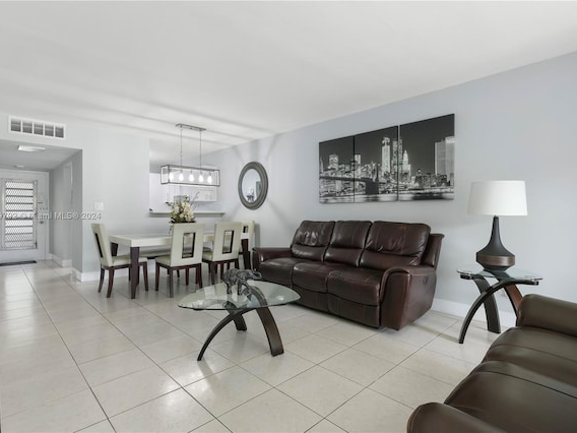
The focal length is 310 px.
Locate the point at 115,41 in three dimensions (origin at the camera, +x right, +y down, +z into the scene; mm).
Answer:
(-1362, -1381, 2512)

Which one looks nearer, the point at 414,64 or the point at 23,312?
the point at 414,64

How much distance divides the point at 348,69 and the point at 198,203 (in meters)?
5.46

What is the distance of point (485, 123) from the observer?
10.3ft

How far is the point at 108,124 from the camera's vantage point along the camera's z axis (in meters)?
4.81

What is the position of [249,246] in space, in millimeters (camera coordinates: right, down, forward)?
(-714, 553, 5815)

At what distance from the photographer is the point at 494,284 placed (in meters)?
2.84

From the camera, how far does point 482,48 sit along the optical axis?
2.60 meters

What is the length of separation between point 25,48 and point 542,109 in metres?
4.48

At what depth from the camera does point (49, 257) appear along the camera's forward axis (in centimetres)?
756

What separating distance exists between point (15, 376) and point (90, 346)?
518 millimetres

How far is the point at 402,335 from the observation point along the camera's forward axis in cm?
284

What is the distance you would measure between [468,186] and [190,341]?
123 inches

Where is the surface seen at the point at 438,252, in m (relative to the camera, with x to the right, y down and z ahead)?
(1.56, 0.37, 3.22)

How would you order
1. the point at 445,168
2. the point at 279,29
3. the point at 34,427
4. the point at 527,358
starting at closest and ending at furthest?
the point at 527,358
the point at 34,427
the point at 279,29
the point at 445,168

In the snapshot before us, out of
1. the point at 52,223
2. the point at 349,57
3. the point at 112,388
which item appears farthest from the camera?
the point at 52,223

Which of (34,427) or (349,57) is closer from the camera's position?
(34,427)

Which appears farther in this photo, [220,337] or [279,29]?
[220,337]

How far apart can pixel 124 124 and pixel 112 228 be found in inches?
67.9

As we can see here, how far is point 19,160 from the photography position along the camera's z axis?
238 inches

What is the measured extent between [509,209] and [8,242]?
917 cm

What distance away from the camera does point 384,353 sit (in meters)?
2.49

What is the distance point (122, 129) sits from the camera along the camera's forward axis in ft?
16.7
